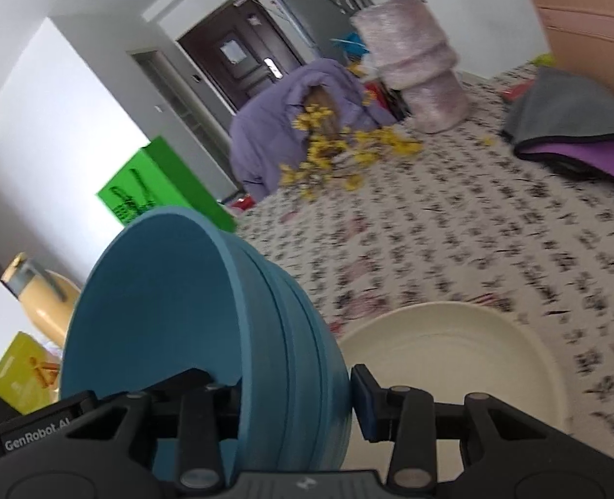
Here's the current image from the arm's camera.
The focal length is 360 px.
Let me know the depth of pixel (231, 60). Give it in inches. Round it. -> Depth: 174 inches.
Which one is less deep in the scene, pixel (147, 264) or pixel (289, 236)? -> That would be pixel (147, 264).
How far away from the viewer does pixel (164, 271) sit? Give it in inches. Round it. -> I'd say 7 inches.
Which of pixel (117, 111) and pixel (426, 177) is at the front, depth-wise? -> That's pixel (426, 177).
